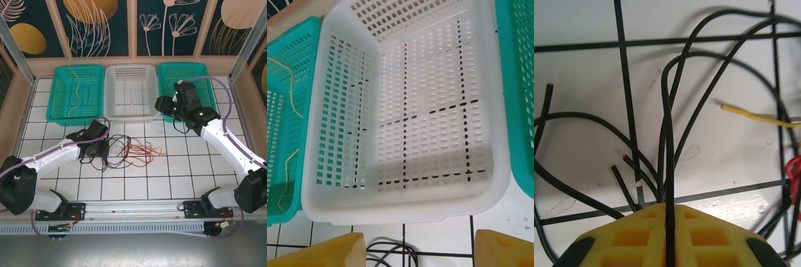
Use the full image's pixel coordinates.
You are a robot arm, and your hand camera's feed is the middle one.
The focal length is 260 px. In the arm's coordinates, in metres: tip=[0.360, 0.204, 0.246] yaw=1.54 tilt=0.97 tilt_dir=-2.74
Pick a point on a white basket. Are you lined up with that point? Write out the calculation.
White basket: pixel (328, 121)
Going straight down, the gripper lands at: (531, 247)
Offset right in the image ≈ -0.233 m
Offset up in the image ≈ 0.180 m
Image right, in the arm's axes = (cos(yaw), sin(yaw)) = (cos(1.54), sin(1.54)) = (0.031, 1.000)
Image up, in the arm's axes = (-sin(yaw), cos(yaw)) = (-1.000, 0.031)
Move = offset right × image right + offset up × image up = -0.233 × (0.031, 1.000) + 0.180 × (-1.000, 0.031) = (-0.187, -0.227) m
Target = tip + move = (0.360, 0.204) + (-0.187, -0.227) = (0.173, -0.023) m
Length of the move = √((-0.187)² + (-0.227)²) = 0.294 m
Lined up (within 0.02 m)? 0.294 ≥ 0.02, so no
